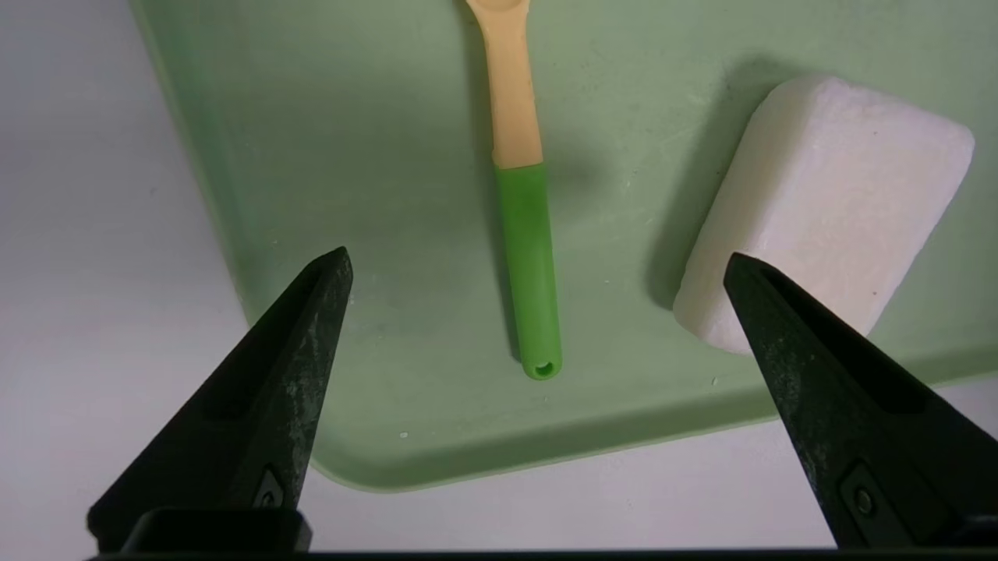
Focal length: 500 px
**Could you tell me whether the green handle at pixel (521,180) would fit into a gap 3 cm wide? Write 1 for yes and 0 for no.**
1

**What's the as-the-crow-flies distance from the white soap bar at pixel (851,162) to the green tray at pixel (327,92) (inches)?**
Around 5.8 in.

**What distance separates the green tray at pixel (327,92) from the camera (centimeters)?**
Around 14.2 cm.

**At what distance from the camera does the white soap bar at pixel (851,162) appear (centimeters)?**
Around 13.9 cm.

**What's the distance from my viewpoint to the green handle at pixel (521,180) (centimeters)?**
Around 14.4 cm.

